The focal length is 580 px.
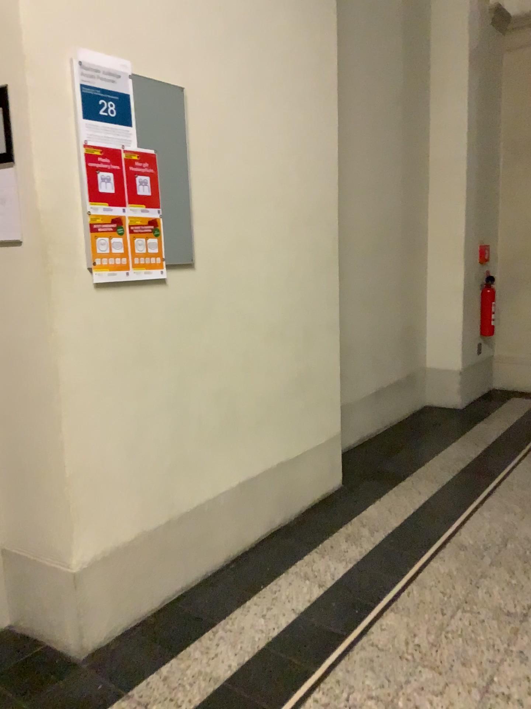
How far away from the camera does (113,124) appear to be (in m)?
1.82

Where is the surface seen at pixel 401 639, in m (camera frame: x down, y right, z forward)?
(0.94, 0.44, 1.88)

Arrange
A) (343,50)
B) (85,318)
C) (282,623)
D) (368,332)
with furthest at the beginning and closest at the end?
(368,332) → (343,50) → (282,623) → (85,318)

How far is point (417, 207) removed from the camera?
439cm

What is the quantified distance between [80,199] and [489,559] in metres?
2.04

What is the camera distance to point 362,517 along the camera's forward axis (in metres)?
2.76

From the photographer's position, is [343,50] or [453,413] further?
[453,413]

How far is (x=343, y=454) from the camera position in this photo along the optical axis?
145 inches

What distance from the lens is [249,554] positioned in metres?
2.48

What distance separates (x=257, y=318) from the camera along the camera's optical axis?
2.53 metres

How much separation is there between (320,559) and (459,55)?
3668mm

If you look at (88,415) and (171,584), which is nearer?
(88,415)

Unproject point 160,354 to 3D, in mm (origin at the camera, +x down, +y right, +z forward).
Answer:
(28, -370, 2080)

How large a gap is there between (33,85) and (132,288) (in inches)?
25.8

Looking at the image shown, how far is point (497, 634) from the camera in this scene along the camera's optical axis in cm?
191

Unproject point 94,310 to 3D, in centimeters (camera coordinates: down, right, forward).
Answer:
(-11, -53, 184)

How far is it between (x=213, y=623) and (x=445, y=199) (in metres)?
3.50

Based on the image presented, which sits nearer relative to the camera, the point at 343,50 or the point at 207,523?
the point at 207,523

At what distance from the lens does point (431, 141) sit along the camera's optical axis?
4301 millimetres

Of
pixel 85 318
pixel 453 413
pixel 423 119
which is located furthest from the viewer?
pixel 453 413

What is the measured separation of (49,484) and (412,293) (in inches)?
128

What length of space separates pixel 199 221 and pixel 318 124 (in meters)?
0.98

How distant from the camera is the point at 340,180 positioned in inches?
137
